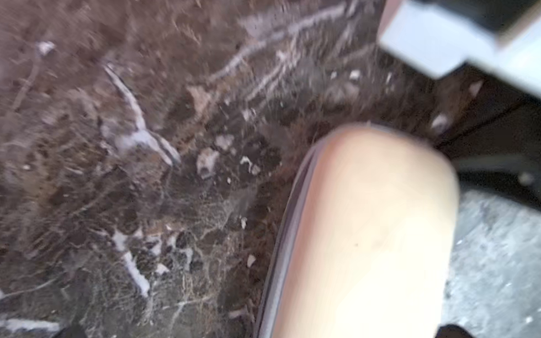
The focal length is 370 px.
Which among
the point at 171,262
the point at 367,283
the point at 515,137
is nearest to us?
the point at 515,137

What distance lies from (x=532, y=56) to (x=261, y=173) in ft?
0.474

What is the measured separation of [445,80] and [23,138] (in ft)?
0.848

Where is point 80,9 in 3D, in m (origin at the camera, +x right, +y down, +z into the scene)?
(-0.121, -0.095, 0.223)

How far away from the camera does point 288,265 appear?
6.67 inches

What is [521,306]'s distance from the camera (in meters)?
0.221

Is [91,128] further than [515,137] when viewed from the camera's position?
Yes

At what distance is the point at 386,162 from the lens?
173mm

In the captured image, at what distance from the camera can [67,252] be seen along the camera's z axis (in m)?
0.221

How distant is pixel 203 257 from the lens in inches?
8.70

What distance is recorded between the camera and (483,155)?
161 mm

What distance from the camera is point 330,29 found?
0.223m

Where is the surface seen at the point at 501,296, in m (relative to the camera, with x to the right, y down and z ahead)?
(0.129, 0.066, 0.221)

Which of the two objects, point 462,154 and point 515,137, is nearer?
point 515,137

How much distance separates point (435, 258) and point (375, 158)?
0.159ft

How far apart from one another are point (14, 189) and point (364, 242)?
0.670 ft

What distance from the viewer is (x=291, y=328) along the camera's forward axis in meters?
0.164

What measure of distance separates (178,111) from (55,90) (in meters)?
0.078

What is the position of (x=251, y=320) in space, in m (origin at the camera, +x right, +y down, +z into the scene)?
(-0.012, 0.080, 0.220)

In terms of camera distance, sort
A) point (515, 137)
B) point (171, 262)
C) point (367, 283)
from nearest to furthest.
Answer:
1. point (515, 137)
2. point (367, 283)
3. point (171, 262)

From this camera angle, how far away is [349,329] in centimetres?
16.6
